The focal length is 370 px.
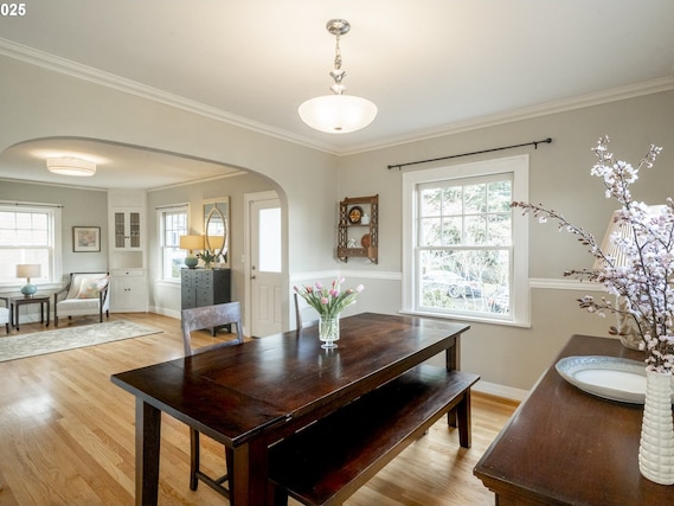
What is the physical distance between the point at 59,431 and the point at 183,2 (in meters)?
2.99

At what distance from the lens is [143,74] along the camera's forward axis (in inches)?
101

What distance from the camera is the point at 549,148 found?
3.05 meters

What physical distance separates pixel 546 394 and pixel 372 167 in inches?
131

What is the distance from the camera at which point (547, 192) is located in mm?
3052

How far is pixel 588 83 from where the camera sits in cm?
261

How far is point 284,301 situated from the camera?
157 inches

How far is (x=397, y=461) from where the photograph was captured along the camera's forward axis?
2320 millimetres

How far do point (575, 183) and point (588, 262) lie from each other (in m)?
0.65

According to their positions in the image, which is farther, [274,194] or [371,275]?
[274,194]

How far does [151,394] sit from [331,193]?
10.8ft

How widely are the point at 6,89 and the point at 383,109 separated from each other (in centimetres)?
251

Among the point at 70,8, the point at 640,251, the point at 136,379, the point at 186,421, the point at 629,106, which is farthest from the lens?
the point at 629,106

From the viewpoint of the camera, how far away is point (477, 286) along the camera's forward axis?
352cm

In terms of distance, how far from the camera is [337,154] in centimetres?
446

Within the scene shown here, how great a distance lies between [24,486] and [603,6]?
159 inches

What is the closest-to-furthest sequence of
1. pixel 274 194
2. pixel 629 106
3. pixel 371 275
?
pixel 629 106 → pixel 371 275 → pixel 274 194

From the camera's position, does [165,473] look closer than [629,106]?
Yes

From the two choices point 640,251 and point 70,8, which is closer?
point 640,251

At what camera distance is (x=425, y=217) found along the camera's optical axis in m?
3.85

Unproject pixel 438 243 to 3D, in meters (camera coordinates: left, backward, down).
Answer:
(-1.05, -3.76, -0.10)

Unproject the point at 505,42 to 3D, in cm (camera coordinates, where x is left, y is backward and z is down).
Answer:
(-98, -212, -123)

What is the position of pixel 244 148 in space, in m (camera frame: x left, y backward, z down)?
(0.86, -3.47, -0.97)
